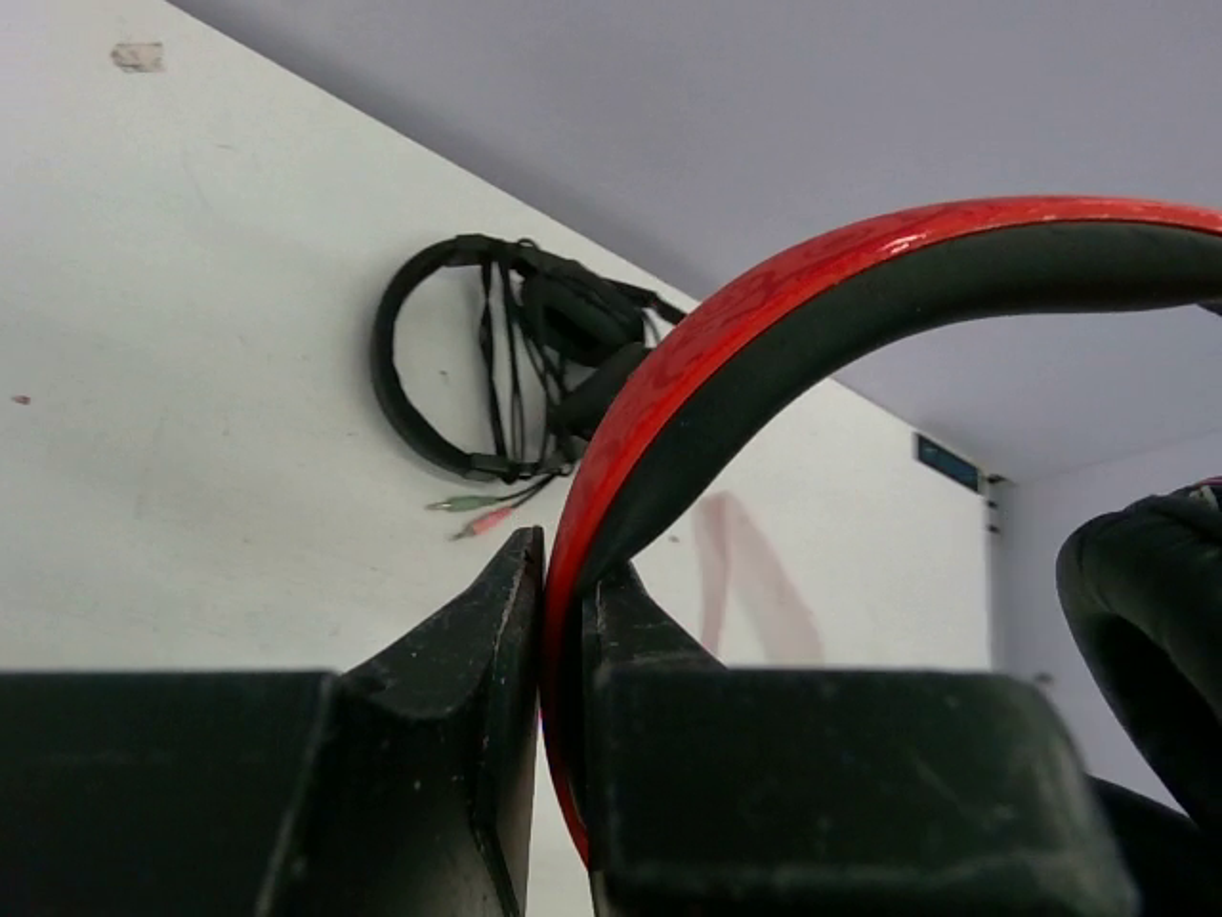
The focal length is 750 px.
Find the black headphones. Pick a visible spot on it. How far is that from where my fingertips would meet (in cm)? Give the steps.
Where the fingertips would meet: at (569, 550), depth ≈ 14.9 cm
Black headphones: at (575, 316), depth ≈ 49.4 cm
Forward = object depth − fingertip depth = 49.4 − 14.9 = 34.5 cm
Right of the fingertips ≈ -0.9 cm
Down from the fingertips ≈ -11.5 cm
Straight-line distance = √(forward² + right² + down²) = √(34.5² + (-0.9)² + (-11.5)²) = 36.4 cm
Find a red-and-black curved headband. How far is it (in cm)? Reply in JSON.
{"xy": [875, 281], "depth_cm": 10.2}
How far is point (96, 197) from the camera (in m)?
0.421
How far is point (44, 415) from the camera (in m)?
0.378
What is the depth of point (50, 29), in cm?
43.4
